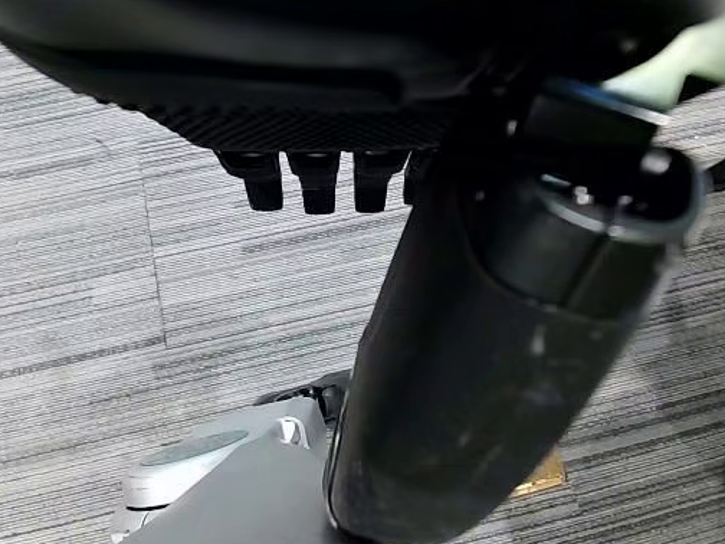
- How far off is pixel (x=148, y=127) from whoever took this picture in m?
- 0.65m
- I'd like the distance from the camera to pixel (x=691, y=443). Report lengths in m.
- 0.58m
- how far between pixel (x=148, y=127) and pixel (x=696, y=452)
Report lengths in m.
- 0.89m
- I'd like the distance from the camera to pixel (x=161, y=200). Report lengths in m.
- 0.63m
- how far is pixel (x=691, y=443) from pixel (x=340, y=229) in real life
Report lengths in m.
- 0.54m
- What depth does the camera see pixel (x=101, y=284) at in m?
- 0.59m
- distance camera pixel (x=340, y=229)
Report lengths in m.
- 0.63m
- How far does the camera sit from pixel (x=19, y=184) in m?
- 0.62m
